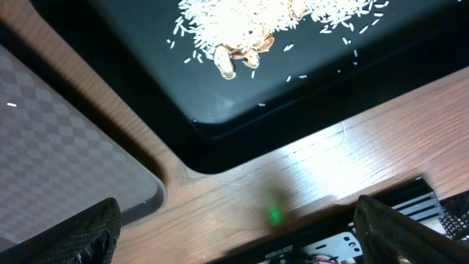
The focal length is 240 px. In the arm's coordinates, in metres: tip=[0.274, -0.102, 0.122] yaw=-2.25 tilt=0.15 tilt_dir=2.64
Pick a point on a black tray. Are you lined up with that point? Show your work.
Black tray: at (176, 92)
Where the gripper would land: (229, 87)
Gap right in the picture ≈ -0.046 m
Gap up in the picture ≈ -0.005 m
Picture right, in the arm's axes = (cos(yaw), sin(yaw)) = (cos(-2.25), sin(-2.25)) = (-0.628, -0.778)
Picture up, in the arm's axes = (-sin(yaw), cos(yaw)) = (0.778, -0.628)
Move = gap right × picture right + gap up × picture up = -0.046 × (-0.628, -0.778) + (-0.005) × (0.778, -0.628) = (0.025, 0.039) m
New position = tip + move = (0.274, -0.102) + (0.025, 0.039) = (0.299, -0.063) m
Distance to move = √(0.025² + 0.039²) = 0.046 m
Lined up (within 0.02 m)? 0.046 ≥ 0.02, so no
